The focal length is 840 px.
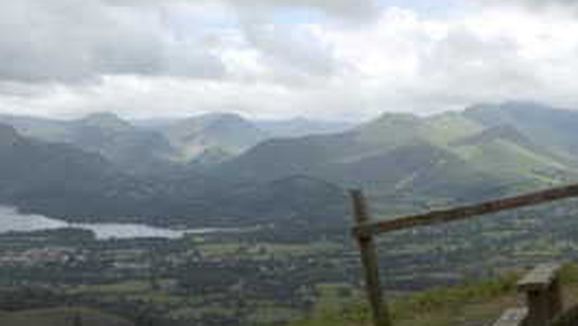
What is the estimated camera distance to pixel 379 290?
9777 millimetres

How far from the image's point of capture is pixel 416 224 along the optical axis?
8.77 m

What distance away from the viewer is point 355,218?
9685 mm

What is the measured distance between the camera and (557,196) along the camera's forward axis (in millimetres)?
7658

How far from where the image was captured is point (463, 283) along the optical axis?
17.4 metres

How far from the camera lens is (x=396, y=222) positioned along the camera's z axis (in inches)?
353

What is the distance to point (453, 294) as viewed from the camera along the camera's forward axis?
15720 millimetres

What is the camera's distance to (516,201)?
791 centimetres

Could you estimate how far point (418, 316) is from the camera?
14.7 m
